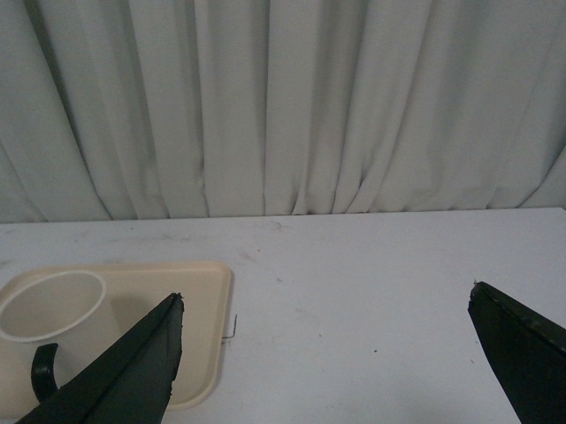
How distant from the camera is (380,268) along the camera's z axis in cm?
52.2

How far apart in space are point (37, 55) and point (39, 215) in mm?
290

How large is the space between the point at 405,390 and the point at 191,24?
502 mm

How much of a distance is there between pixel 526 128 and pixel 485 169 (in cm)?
8.4

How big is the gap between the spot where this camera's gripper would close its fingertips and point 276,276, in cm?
41.2

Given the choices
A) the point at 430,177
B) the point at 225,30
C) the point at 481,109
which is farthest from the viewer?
the point at 430,177

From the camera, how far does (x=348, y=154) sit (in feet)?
1.844

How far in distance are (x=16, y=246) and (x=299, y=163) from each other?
1.607 ft

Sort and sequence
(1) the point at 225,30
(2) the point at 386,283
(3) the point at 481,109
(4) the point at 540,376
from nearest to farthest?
(4) the point at 540,376 < (1) the point at 225,30 < (2) the point at 386,283 < (3) the point at 481,109

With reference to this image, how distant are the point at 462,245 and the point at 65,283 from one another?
561 millimetres

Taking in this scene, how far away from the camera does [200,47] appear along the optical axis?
0.454m

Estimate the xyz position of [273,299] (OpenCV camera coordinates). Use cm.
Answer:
(-1.3, 11.0, 46.8)

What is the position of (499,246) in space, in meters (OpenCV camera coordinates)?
(0.348, 0.048, 0.564)

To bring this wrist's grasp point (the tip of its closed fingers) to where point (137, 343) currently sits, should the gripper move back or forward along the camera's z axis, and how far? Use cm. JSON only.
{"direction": "back", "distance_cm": 2.3}

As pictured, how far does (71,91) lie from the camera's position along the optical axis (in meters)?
0.502

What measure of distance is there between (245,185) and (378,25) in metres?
0.310

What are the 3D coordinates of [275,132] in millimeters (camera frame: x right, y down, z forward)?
(-12, -128, 534)

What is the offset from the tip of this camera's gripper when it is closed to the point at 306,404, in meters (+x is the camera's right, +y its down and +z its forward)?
(0.015, 0.162, 0.243)

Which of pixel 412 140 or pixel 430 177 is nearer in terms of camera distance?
pixel 412 140

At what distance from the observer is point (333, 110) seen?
0.537 meters

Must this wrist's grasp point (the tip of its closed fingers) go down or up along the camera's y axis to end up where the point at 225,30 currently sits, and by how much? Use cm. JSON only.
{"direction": "up", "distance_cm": 26.3}

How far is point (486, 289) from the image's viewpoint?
9.2 centimetres

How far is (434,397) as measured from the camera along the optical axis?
34.8 cm

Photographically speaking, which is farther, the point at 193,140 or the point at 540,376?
the point at 193,140

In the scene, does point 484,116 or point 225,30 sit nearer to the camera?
point 225,30

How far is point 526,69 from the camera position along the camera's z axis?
494mm

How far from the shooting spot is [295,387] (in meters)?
0.359
